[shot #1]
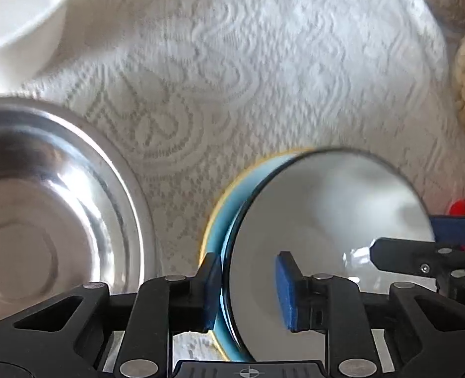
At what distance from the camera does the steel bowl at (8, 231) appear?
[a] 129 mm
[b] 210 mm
[b]
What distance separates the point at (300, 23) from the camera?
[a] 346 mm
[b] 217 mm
[a]
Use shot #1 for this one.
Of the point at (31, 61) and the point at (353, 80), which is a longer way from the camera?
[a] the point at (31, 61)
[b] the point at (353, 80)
[b]
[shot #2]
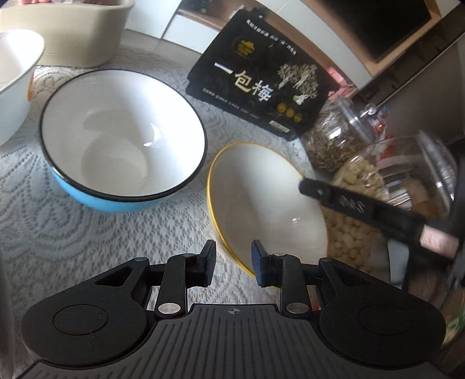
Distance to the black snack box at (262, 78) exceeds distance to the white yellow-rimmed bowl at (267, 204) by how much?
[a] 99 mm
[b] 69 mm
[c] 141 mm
[a]
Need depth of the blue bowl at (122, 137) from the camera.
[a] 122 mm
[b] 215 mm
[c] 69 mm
[b]
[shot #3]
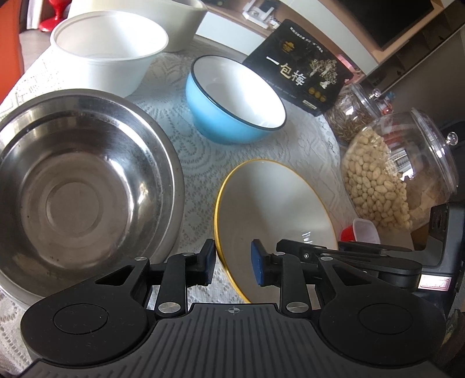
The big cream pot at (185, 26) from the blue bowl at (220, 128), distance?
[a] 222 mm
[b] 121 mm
[a]
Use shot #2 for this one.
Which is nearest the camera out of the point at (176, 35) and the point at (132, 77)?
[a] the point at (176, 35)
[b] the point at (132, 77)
[b]
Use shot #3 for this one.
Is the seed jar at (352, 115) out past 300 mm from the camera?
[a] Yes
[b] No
[a]
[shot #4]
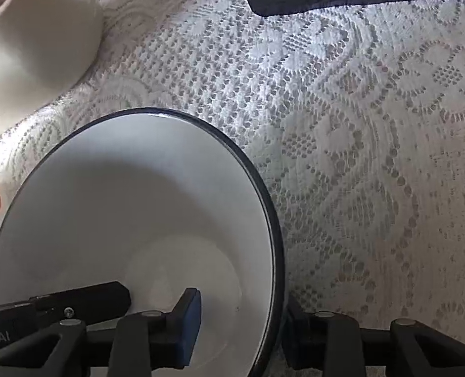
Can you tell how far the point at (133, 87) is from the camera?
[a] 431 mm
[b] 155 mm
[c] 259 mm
[c]
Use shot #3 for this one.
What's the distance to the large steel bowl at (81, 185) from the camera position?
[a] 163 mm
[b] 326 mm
[a]
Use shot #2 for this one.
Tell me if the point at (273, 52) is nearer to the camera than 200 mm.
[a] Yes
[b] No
[b]
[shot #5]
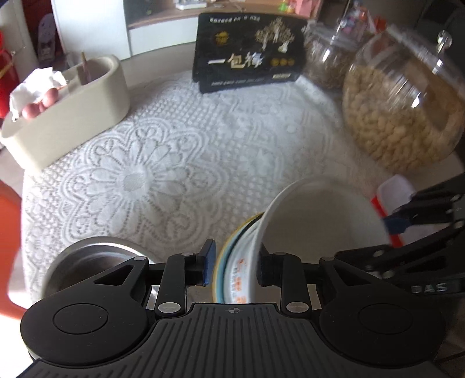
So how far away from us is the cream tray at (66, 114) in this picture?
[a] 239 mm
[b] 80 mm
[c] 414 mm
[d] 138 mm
[a]
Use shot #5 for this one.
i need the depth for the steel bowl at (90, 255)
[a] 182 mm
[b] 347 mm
[a]
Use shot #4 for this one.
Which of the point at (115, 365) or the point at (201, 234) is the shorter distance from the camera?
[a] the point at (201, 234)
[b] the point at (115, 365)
[b]
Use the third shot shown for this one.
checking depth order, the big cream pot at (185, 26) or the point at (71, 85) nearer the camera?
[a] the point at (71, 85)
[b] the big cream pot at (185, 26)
[a]
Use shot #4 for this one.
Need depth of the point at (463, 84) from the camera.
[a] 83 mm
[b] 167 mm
[b]
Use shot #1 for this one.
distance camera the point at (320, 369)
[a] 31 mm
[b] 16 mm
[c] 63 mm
[c]
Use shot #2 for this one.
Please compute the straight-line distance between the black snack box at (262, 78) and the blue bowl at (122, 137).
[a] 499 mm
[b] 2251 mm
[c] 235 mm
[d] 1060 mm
[c]
